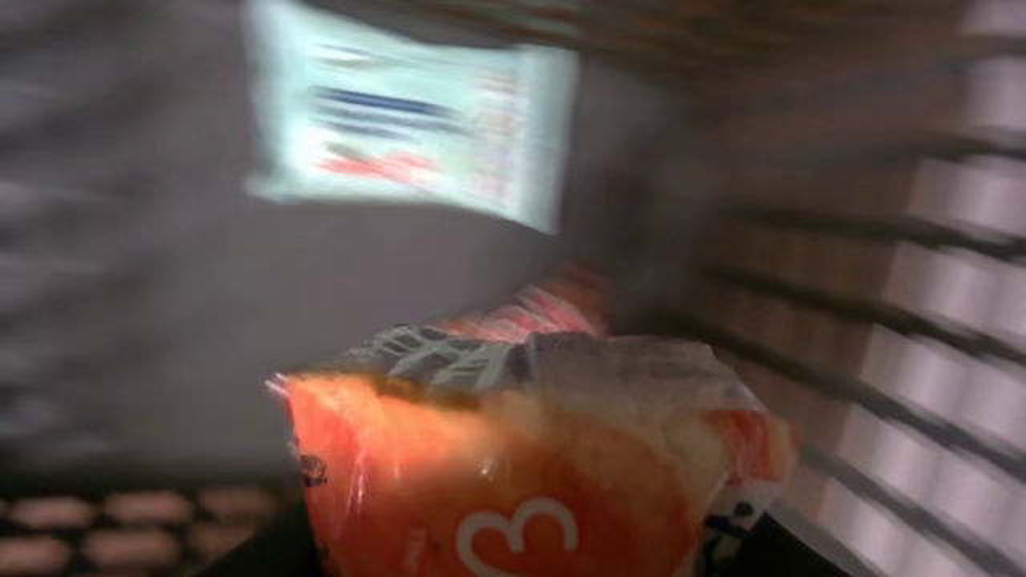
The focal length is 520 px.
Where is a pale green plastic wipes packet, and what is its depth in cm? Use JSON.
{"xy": [404, 121], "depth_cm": 22.9}
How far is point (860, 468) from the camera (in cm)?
22.0
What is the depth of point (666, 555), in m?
0.063
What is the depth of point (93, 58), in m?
0.207
